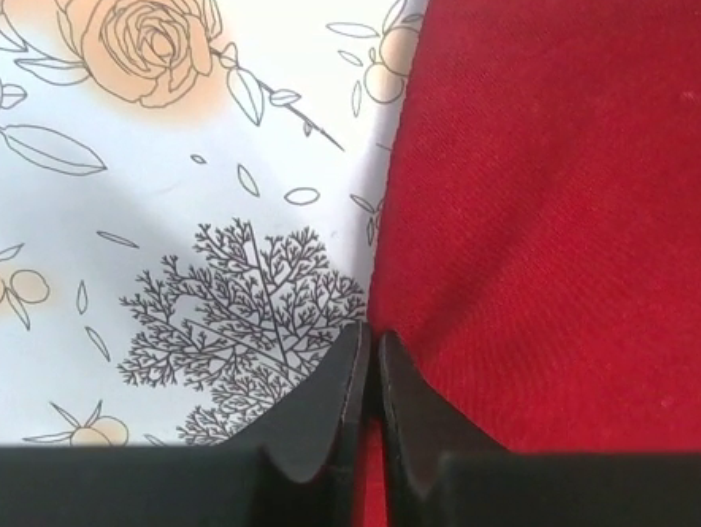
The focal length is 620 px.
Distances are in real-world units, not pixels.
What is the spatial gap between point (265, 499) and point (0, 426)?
0.477 ft

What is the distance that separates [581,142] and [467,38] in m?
0.04

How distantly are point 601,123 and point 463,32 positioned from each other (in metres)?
0.04

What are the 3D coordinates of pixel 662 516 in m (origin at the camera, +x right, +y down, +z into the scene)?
(0.016, 0.013, 0.030)

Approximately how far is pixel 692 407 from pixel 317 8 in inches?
5.51

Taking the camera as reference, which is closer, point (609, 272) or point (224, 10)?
point (224, 10)

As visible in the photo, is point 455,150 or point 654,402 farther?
point 654,402

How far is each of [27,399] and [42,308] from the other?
0.03 m

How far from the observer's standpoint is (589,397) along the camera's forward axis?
0.527ft

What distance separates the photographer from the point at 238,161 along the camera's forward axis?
13.5 centimetres

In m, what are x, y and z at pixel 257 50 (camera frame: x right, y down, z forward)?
(-0.019, -0.043, 0.127)

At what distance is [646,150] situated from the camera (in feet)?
0.45

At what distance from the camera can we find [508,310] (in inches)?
5.85

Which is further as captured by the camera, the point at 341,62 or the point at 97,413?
the point at 97,413

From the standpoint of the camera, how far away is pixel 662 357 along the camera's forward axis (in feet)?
0.52

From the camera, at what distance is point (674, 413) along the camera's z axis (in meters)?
0.17

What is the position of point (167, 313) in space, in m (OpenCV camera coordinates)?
(-0.042, 0.012, 0.146)

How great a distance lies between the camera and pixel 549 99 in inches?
5.20

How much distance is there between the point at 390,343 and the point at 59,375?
81 millimetres

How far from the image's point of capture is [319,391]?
0.332ft

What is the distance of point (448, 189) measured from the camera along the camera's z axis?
0.450 feet
